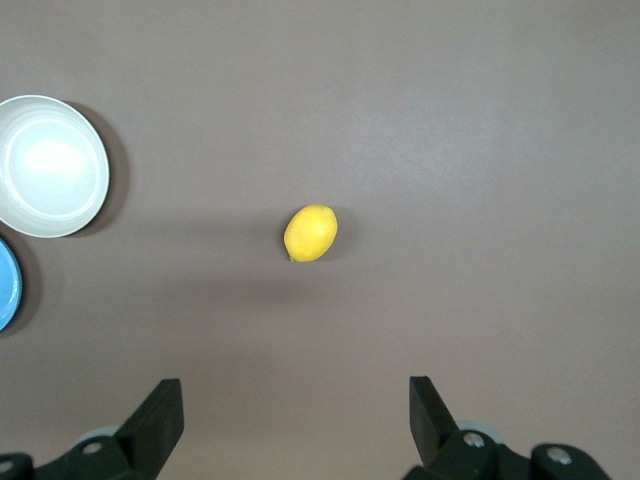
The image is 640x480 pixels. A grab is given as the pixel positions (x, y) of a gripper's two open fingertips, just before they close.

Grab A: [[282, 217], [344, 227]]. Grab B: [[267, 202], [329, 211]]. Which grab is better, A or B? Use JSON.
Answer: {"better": "A", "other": "finger_hits_object"}

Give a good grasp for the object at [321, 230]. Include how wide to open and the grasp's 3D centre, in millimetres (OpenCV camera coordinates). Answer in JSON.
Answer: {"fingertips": [[287, 213], [334, 253]], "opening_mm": 83, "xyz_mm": [-16, -12, 527]}

